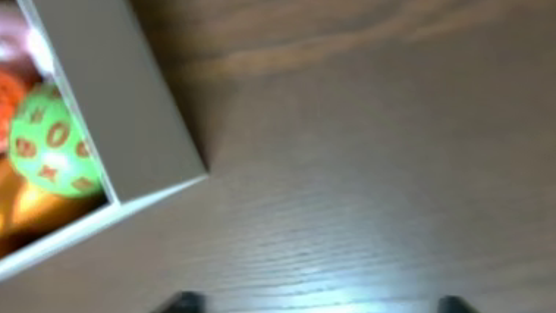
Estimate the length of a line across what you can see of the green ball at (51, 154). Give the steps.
Actual size ≈ 5.9 cm
Opposite edges: (21, 104), (77, 196)
Apparent size = √((77 − 21)² + (196 − 104)²) = 108 px
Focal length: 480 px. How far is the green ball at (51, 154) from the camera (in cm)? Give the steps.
Distance from the camera = focal length × actual size / apparent size = 480 × 5.9 / 108 = 26.2 cm
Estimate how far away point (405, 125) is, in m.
0.30
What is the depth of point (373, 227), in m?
0.31
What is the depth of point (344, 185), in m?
0.31
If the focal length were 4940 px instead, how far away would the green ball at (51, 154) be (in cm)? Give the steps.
Distance from the camera = focal length × actual size / apparent size = 4940 × 5.9 / 108 = 269.9 cm
